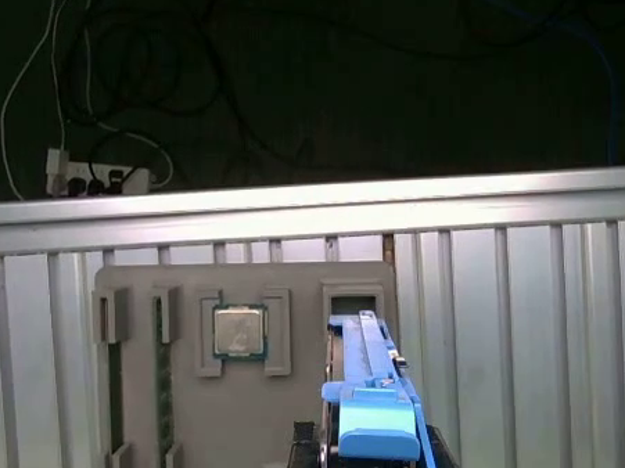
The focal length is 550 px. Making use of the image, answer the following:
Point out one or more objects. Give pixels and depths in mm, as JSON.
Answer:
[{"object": "small processor chip", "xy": [240, 331], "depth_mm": 373}]

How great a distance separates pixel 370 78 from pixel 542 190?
35.48 inches

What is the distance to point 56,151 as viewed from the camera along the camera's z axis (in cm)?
125.2

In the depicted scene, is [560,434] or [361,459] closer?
[361,459]

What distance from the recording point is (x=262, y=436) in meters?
0.385

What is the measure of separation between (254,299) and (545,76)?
1.074 m

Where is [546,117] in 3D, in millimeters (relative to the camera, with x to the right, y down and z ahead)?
(527, -263, 1205)

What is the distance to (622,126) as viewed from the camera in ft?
3.931

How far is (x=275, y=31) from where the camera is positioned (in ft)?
4.035

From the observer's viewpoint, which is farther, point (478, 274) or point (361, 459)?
point (478, 274)

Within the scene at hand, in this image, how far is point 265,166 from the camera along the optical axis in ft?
4.059

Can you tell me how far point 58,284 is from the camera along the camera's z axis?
1.312 feet

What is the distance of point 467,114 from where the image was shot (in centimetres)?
121.3

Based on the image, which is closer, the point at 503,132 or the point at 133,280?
the point at 133,280

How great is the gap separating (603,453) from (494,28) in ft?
3.444

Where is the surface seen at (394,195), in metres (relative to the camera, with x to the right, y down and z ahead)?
(0.058, -0.027, 0.386)

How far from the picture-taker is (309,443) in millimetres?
132

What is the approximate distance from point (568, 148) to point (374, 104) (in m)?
0.449
